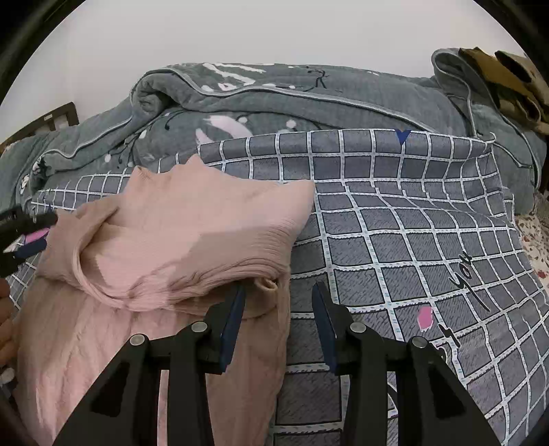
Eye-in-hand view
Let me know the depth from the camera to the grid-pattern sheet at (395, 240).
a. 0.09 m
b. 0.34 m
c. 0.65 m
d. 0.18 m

d.

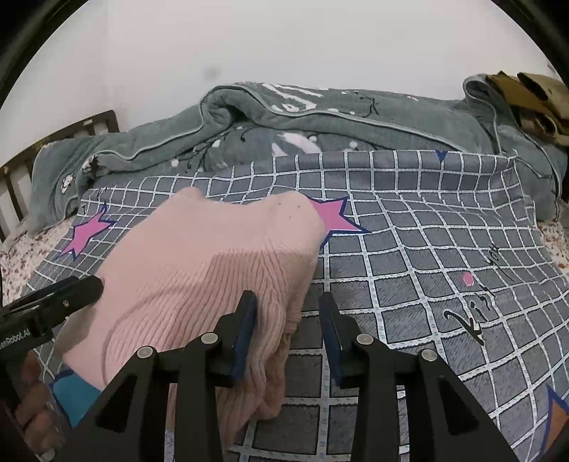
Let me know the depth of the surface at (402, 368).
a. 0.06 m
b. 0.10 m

a.

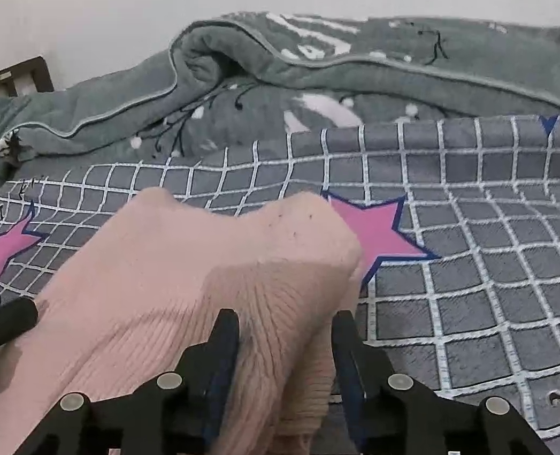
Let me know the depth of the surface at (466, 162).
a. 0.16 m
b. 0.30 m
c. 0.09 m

b.

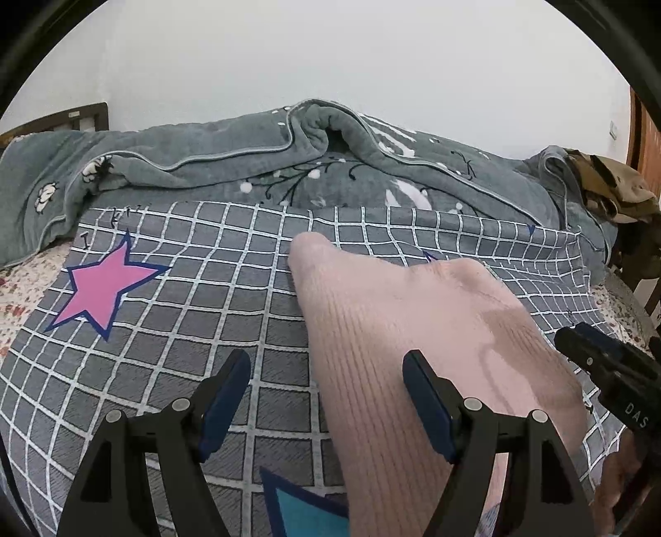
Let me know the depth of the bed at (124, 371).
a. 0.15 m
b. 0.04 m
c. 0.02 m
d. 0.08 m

a.

